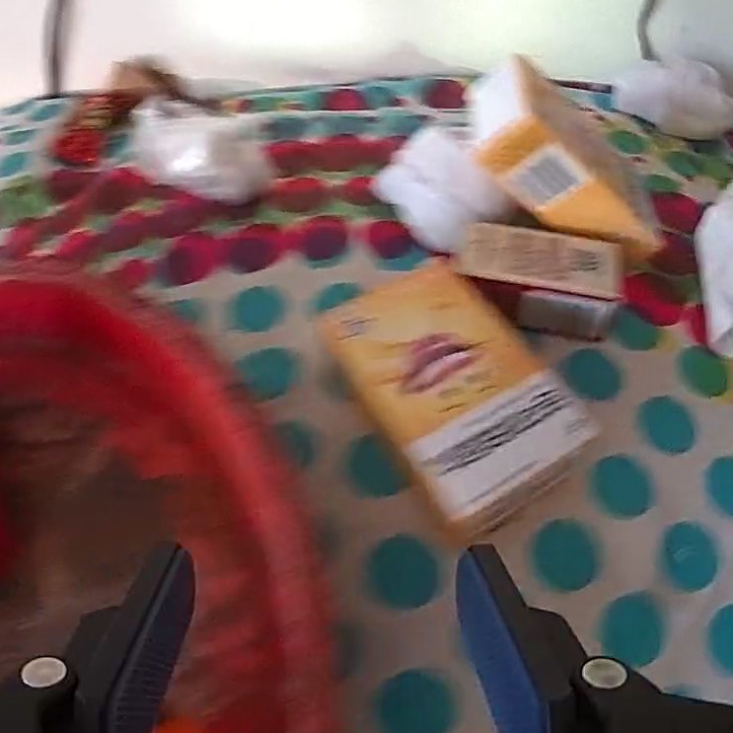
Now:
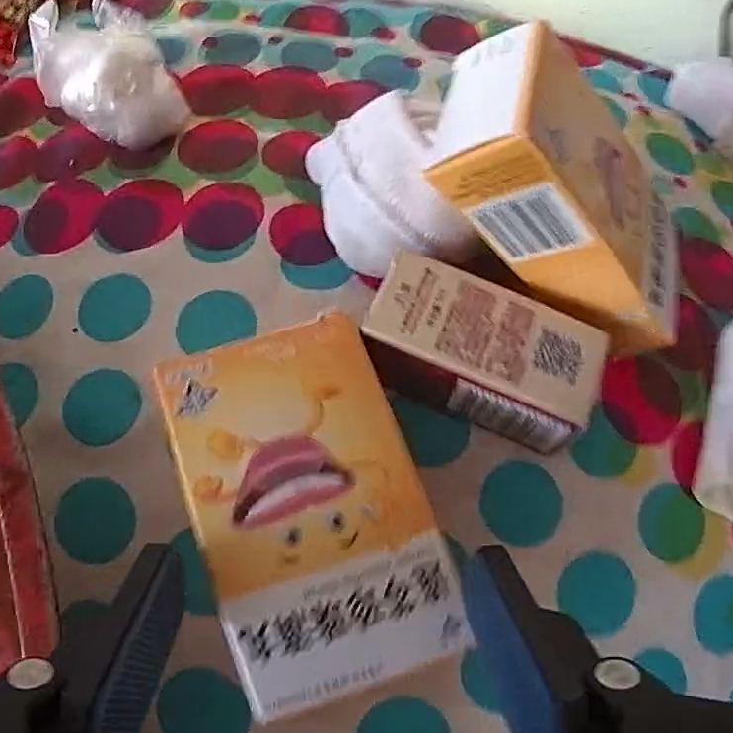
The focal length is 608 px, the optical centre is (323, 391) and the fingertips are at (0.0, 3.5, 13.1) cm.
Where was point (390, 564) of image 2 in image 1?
[521, 394]
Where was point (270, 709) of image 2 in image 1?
[466, 506]
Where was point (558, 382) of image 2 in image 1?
[592, 275]
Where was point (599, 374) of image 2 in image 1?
[619, 273]
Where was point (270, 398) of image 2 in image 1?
[405, 316]
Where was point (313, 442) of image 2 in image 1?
[445, 335]
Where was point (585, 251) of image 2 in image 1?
[587, 189]
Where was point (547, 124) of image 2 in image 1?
[541, 108]
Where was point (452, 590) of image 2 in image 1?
[572, 402]
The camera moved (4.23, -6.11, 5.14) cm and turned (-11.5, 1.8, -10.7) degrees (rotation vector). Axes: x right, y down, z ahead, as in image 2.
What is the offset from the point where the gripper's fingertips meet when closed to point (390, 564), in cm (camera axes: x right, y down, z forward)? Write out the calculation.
Same point in image 1: (521, 394)
Lens distortion: small
Corrected for the turn = (521, 394) rotated by (11.5, -1.8, 10.7) degrees = (510, 307)
Shift in y = 307 - 564 = -257 px
Pixels from centre = 307 - 391 = -84 px
Depth = (focal length * move down - pixels from centre * move ahead) / shift = (608 * (-6.11) - (-84) * 5.14) / (-257) = (-3714.88 - (-431.76)) / (-257) = -3283.12 / (-257) = 12.8 cm
Right of the camera ≈ 1.5 cm
Down from the camera ≈ 3.8 cm
From the fingertips = (right, down, depth) - fingertips = (1.5, 3.8, 12.8) - (0.0, 3.5, 13.1) = (1.5, 0.3, -0.3) cm
Is that point where the fingertips would close? yes
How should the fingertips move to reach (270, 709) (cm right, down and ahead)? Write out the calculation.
Same point in image 1: (466, 506)
Lens distortion: too large to triangulate
Depth by eye ≈ 11.5 cm
Right of the camera ≈ -1.1 cm
Down from the camera ≈ 6.7 cm
From the fingertips = (right, down, depth) - fingertips = (-1.1, 6.7, 11.5) - (0.0, 3.5, 13.1) = (-1.1, 3.2, -1.6) cm
Is that point where the fingertips would close? no
